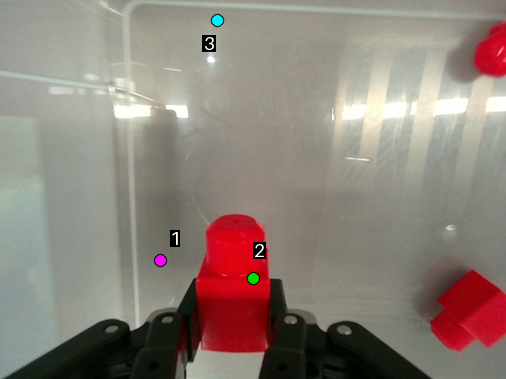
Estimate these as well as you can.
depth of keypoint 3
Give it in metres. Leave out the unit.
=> 0.208
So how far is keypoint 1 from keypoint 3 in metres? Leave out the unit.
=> 0.187
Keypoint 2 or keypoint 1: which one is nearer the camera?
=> keypoint 2
